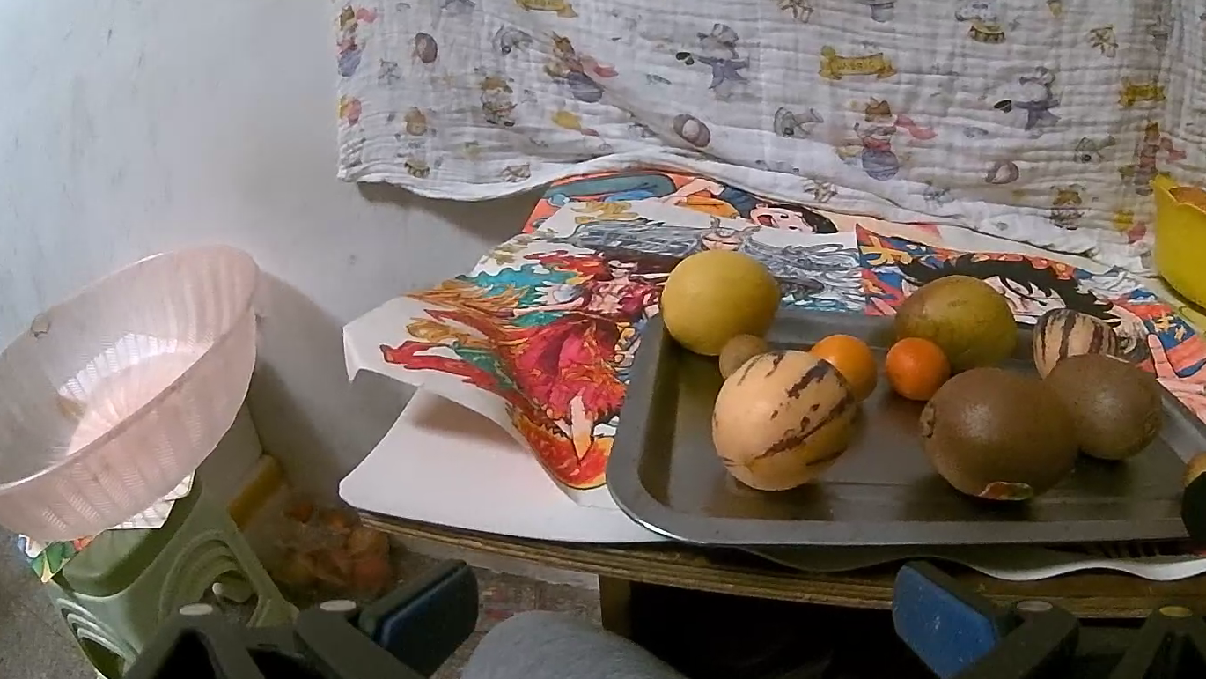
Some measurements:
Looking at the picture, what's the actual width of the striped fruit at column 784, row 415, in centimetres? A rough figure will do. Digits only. 5
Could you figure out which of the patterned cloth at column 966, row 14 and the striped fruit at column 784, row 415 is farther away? patterned cloth
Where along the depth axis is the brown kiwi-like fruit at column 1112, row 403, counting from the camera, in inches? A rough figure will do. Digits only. 10
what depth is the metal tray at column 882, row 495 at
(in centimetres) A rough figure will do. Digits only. 25
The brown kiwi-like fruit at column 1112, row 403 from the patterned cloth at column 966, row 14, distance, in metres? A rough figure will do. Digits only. 0.44
